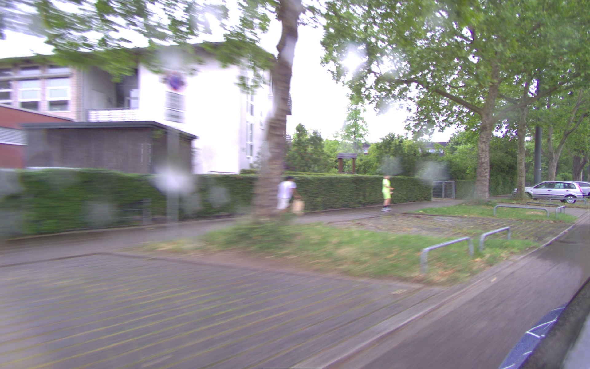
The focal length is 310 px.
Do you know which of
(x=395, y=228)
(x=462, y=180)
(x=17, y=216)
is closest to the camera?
(x=17, y=216)

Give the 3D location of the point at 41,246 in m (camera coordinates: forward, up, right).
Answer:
(5.94, -1.23, -4.86)

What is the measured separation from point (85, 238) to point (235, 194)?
4.36 metres

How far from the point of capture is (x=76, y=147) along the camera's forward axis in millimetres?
10291

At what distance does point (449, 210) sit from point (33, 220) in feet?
46.7

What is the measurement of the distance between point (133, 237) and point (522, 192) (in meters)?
23.4

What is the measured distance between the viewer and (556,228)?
9848 millimetres

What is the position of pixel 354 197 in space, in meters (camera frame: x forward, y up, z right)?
(14.28, -0.75, 2.98)

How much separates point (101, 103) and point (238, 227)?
19.4 m

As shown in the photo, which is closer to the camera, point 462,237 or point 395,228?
point 462,237

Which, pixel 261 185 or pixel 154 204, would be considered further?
pixel 154 204

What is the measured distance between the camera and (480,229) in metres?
9.17

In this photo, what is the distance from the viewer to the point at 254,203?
6.67 meters

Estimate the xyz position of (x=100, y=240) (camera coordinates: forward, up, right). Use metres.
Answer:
(6.60, -1.23, -4.11)

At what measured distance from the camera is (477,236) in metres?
8.03

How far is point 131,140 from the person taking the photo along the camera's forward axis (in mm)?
9952

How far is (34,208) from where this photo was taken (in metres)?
6.87

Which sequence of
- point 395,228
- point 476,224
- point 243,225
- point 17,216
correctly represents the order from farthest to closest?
point 476,224 > point 395,228 > point 17,216 > point 243,225

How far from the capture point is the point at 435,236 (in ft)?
26.4

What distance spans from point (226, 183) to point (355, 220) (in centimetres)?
444

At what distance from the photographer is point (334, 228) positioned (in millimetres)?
8344

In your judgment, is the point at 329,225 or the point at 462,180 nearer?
the point at 329,225

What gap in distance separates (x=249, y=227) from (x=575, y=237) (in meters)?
9.25
